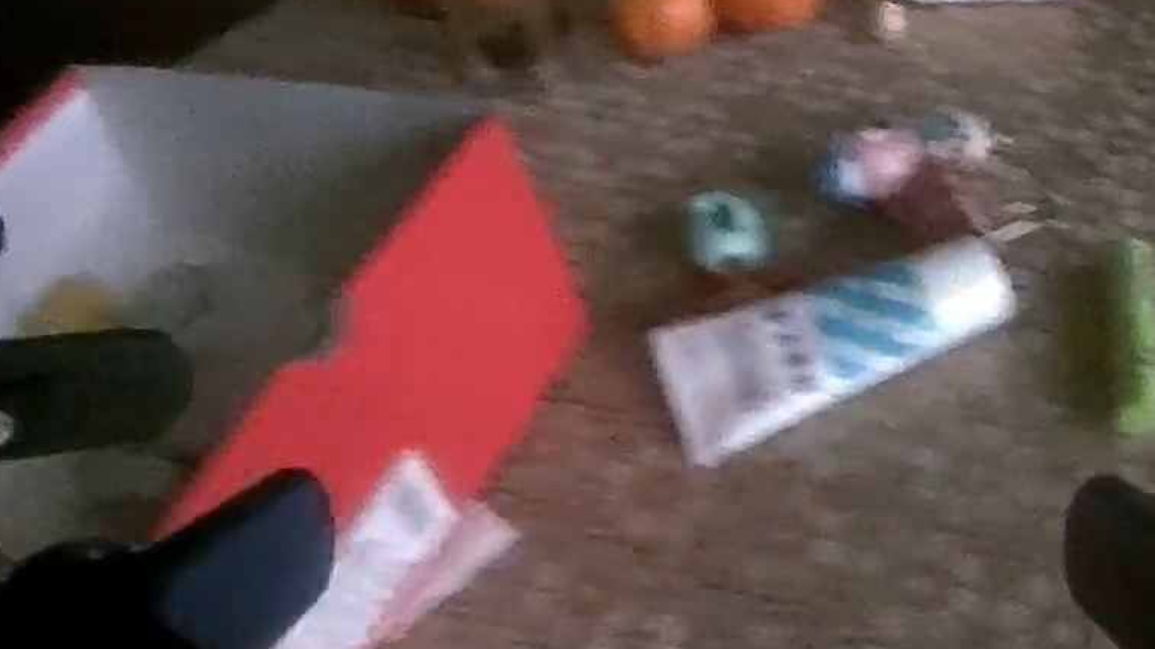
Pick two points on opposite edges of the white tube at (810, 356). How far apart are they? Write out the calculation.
Actual size ≈ 12.7 cm
Edge pixels: (667, 403), (1013, 291)
Apparent size = √((1013 - 667)² + (403 - 291)²) = 364 px
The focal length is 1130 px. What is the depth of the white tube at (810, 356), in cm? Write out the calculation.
Depth = focal length × actual size / apparent size = 1130 × 12.7 / 364 = 39.4 cm
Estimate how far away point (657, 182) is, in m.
0.504
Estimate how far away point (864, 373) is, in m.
0.382
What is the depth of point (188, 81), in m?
0.450
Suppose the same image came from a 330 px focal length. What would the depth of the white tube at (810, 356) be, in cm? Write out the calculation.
Depth = focal length × actual size / apparent size = 330 × 12.7 / 364 = 11.5 cm
